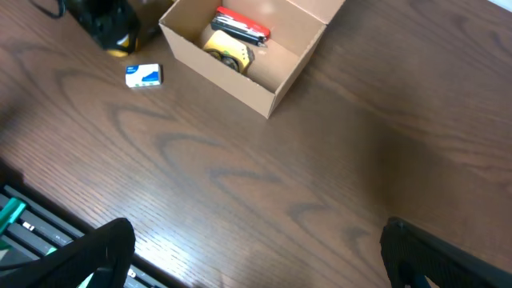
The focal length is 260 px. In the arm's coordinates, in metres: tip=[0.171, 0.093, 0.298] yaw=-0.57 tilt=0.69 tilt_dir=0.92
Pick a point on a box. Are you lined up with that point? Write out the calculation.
Box: at (296, 19)
Where the gripper would land, going straight down: (241, 217)
Offset right in the picture ≈ 0.076 m
Offset up in the picture ≈ 0.286 m
Picture right, in the arm's axes = (cos(yaw), sin(yaw)) = (cos(-0.57), sin(-0.57)) = (0.842, -0.540)
Picture up, in the arm's axes = (-sin(yaw), cos(yaw)) = (0.540, 0.842)
Move = offset right × picture right + offset up × picture up = 0.076 × (0.842, -0.540) + 0.286 × (0.540, 0.842) = (0.218, 0.200) m
New position = tip + move = (0.171, 0.093) + (0.218, 0.200) = (0.389, 0.293) m
Length of the move = √(0.218² + 0.200²) = 0.296 m
Lined up (within 0.02 m)? 0.296 ≥ 0.02, so no
